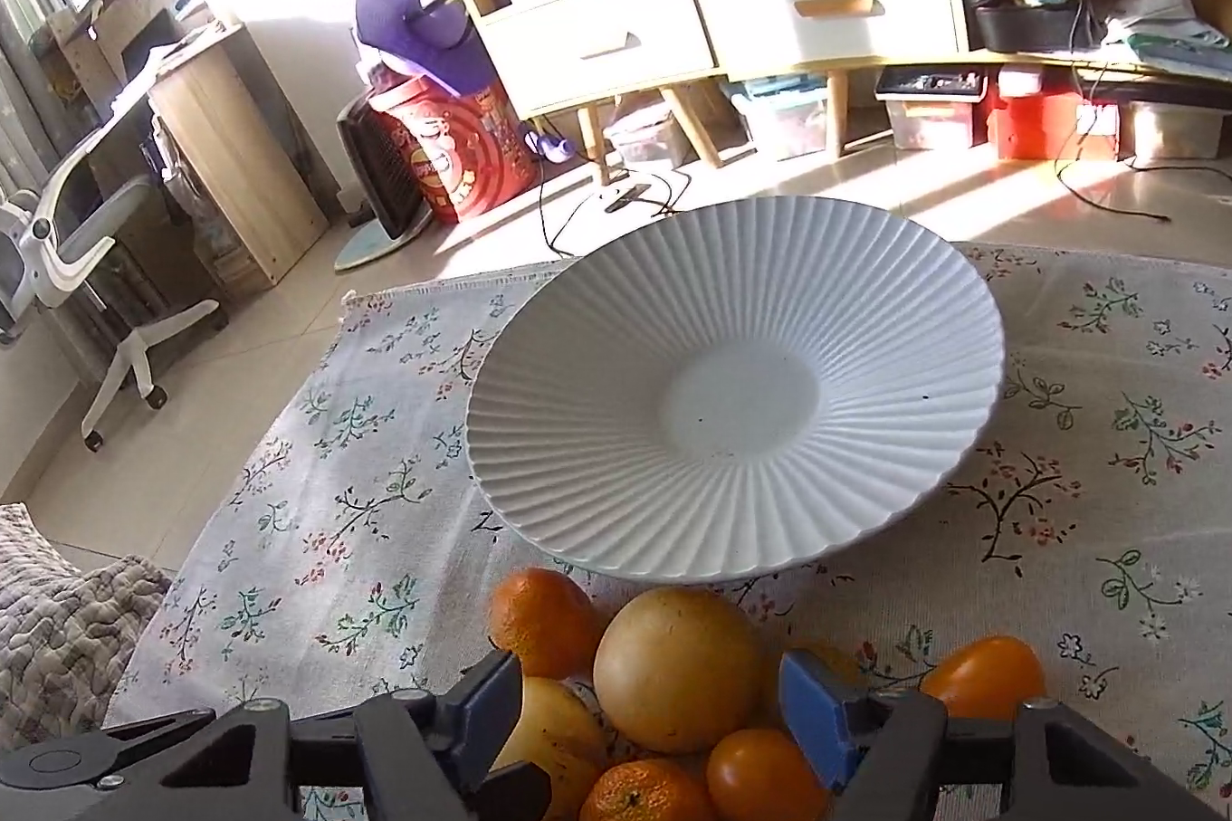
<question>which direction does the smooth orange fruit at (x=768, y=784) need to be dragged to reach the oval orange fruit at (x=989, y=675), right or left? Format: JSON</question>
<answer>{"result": "right"}</answer>
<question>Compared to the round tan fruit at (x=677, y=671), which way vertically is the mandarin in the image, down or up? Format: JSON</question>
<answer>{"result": "down"}</answer>
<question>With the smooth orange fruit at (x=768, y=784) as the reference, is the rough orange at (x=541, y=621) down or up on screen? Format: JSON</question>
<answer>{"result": "up"}</answer>
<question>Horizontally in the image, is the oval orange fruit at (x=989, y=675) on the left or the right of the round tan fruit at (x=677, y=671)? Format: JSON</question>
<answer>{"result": "right"}</answer>
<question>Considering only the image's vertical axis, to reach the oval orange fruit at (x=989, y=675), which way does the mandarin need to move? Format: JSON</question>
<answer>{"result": "up"}</answer>
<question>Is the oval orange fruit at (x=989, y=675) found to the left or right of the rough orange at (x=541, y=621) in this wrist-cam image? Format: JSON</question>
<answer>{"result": "right"}</answer>
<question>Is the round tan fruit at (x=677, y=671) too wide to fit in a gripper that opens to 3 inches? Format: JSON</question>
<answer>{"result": false}</answer>
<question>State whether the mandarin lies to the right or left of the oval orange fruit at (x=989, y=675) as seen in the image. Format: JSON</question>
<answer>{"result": "left"}</answer>
